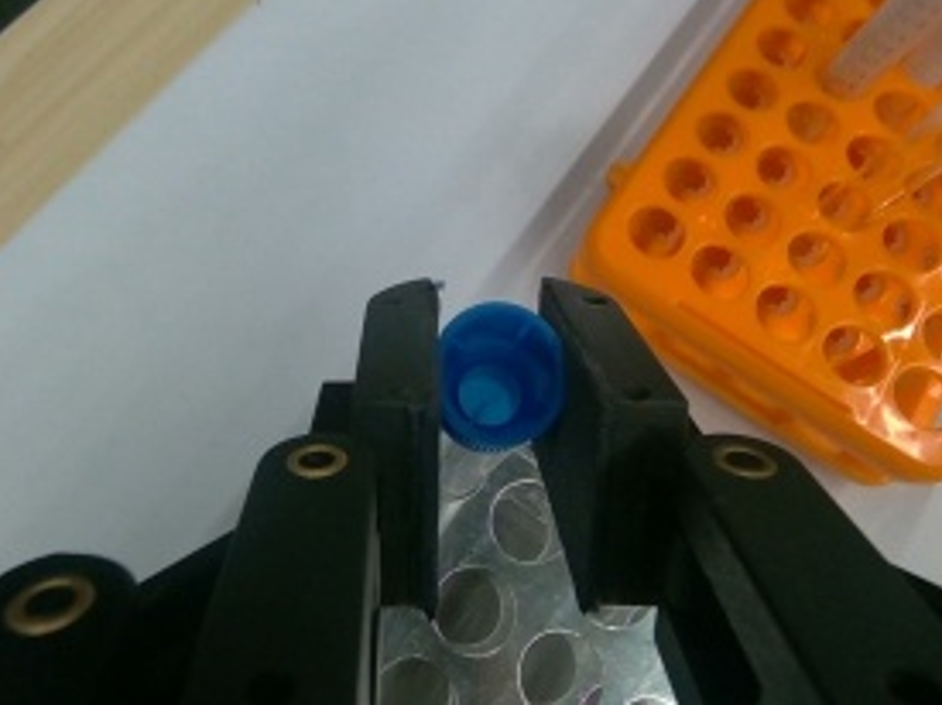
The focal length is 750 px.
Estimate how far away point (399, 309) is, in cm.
10.4
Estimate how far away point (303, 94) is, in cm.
30.5
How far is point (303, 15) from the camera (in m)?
0.319
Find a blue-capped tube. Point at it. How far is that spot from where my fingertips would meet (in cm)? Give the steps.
Where the fingertips would meet: pixel (481, 343), depth ~ 11.4 cm
Blue-capped tube: pixel (498, 381), depth ~ 9.6 cm
Forward = object depth - fingertip depth = 9.6 - 11.4 = -1.8 cm
Right of the fingertips ~ 0.1 cm
Down from the fingertips ~ 0.4 cm
Total distance = sqrt(forward**2 + right**2 + down**2) = sqrt((-1.8)**2 + 0.1**2 + 0.4**2) = 1.8 cm
